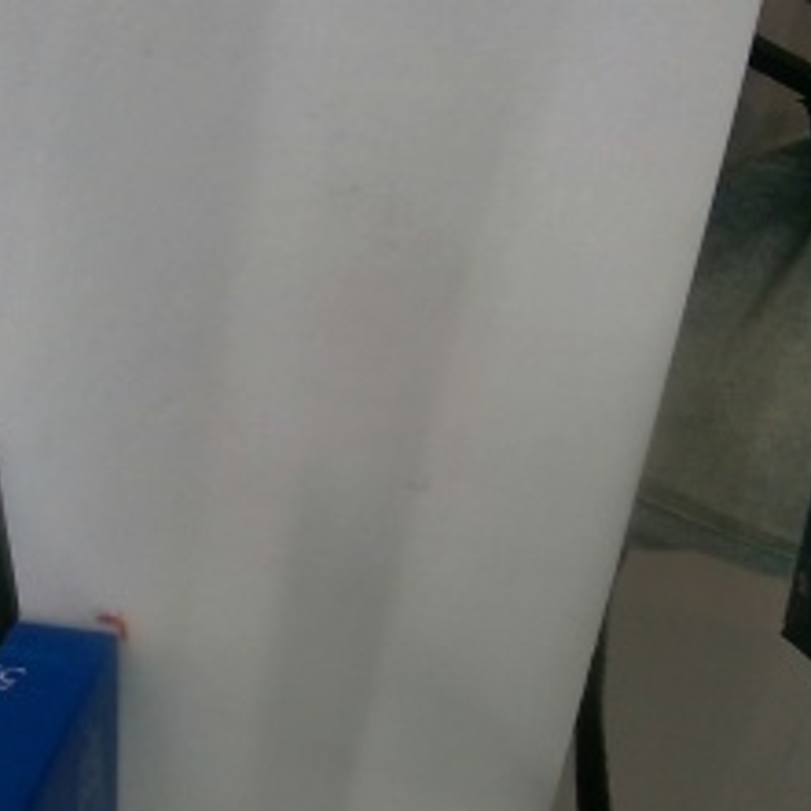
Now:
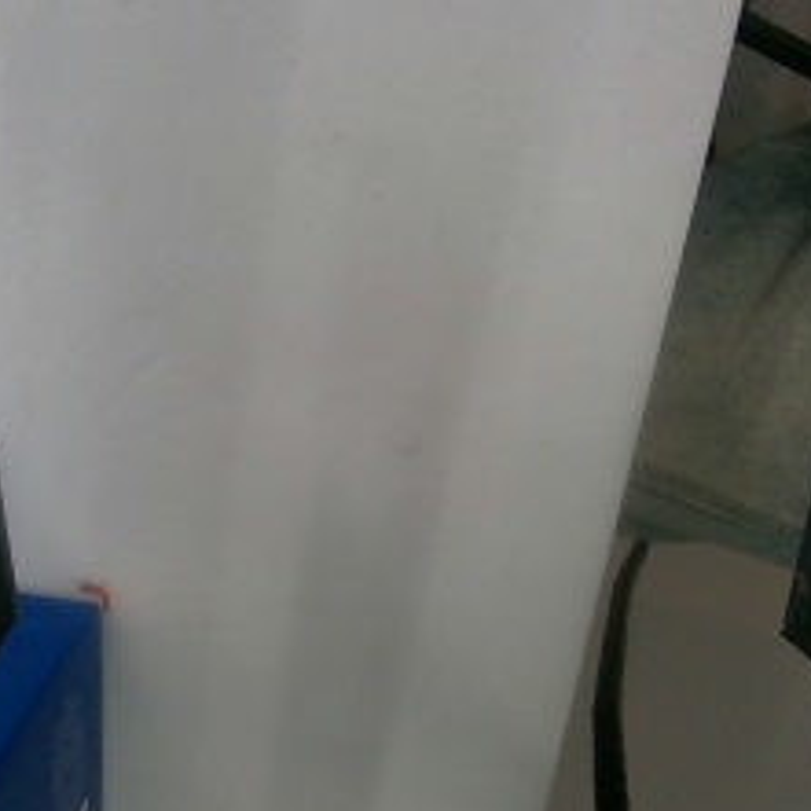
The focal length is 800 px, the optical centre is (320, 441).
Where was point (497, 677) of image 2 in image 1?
[502, 694]
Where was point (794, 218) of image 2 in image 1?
[781, 237]
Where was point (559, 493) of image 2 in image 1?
[563, 521]
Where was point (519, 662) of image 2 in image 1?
[524, 680]
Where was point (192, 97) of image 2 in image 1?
[211, 144]
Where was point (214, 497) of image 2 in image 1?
[231, 527]
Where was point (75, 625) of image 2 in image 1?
[93, 656]
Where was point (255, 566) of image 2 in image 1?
[270, 592]
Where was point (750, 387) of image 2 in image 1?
[739, 405]
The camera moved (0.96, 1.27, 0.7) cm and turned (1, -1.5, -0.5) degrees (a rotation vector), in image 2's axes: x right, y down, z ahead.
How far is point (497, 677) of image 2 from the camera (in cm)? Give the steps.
Same point in image 1: (502, 694)
Lens distortion: small
Corrected for the turn = (502, 694) rotated by (-1, 1.5, 0.5) degrees = (523, 713)
Parallax in y = 713 - 677 = 36 px
Pixels from centre = 713 - 441 = 272 px
Depth = (focal length * move down - pixels from centre * move ahead) / parallax = (800 * 1.27 - 272 * 0.7) / 36 = (1016 - 190.4) / 36 = 825.6 / 36 = 22.9 cm
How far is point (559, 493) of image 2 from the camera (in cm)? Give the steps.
Same point in image 1: (563, 521)
Lens distortion: small
Corrected for the turn = (563, 521) rotated by (-1, 1.5, 0.5) degrees = (586, 538)
Parallax in y = 538 - 493 = 45 px
Pixels from centre = 538 - 441 = 97 px
Depth = (focal length * move down - pixels from centre * move ahead) / parallax = (800 * 1.27 - 97 * 0.7) / 45 = (1016 - 67.9) / 45 = 948.1 / 45 = 21.1 cm
